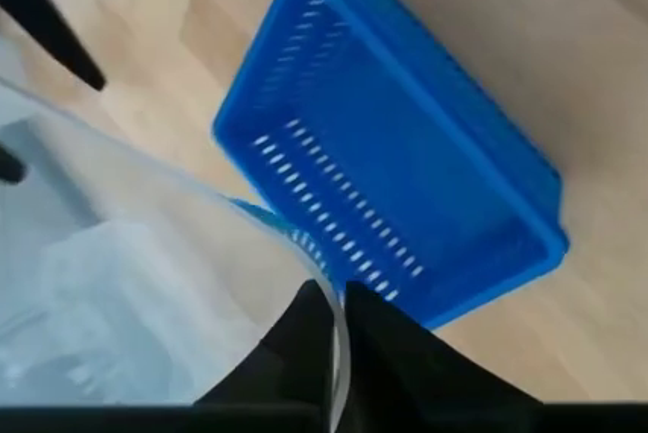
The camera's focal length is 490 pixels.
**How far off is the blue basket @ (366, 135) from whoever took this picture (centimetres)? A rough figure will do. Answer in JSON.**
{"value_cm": 28}

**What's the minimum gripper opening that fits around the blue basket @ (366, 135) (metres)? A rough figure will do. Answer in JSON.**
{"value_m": 0.15}

